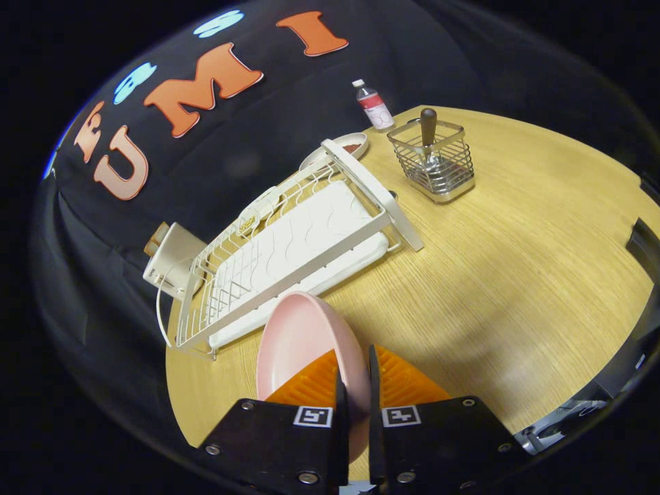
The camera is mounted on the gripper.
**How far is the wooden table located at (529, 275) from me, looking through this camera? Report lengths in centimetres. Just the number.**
13.9

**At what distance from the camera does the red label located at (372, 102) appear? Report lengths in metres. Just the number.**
0.447

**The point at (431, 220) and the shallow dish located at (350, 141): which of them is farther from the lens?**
shallow dish located at (350, 141)

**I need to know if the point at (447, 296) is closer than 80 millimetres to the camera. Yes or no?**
No

